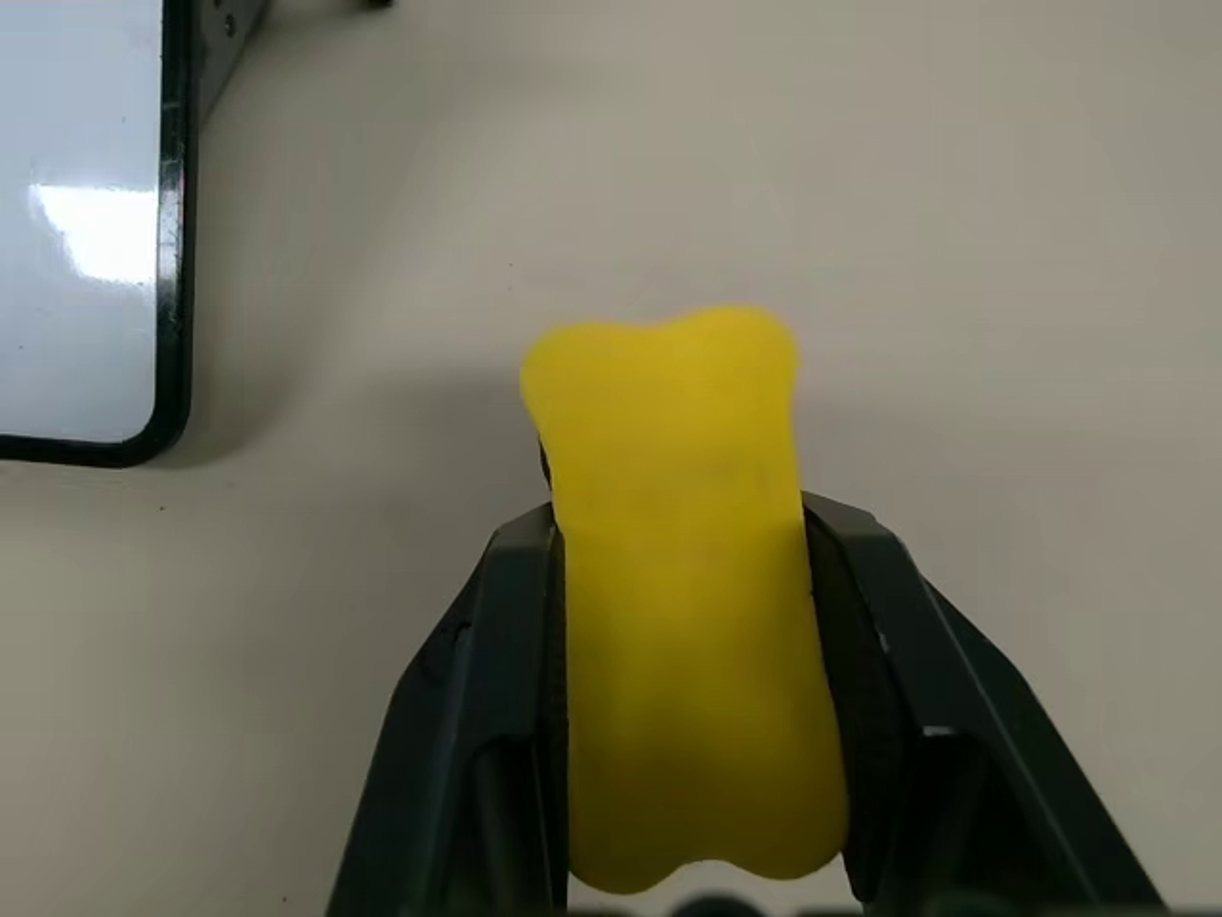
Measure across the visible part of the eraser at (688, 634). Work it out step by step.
Actual size ≈ 6.3 cm
Edge pixels: (656, 324), (712, 858)
Size in the image = √((712 − 656)² + (858 − 324)²) = 537 px
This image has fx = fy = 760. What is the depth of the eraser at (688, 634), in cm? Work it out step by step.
Depth = focal length × actual size ÷ size in the image = 760 × 6.3 ÷ 537 = 8.9 cm
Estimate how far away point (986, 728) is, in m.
0.060
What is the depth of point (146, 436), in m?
0.145
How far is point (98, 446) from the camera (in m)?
0.145
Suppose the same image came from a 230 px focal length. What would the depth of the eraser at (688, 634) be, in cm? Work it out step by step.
Depth = focal length × actual size ÷ size in the image = 230 × 6.3 ÷ 537 = 2.7 cm
